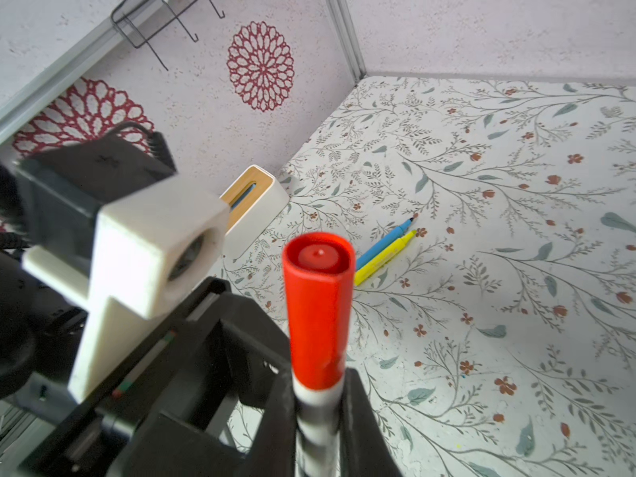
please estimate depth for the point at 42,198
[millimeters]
It's 70 millimeters away.
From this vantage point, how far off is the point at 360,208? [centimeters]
Around 48 centimeters.
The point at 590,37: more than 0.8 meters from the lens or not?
nope
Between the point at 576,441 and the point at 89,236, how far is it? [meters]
About 0.36 meters, straight-line.
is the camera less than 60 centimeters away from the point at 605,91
yep
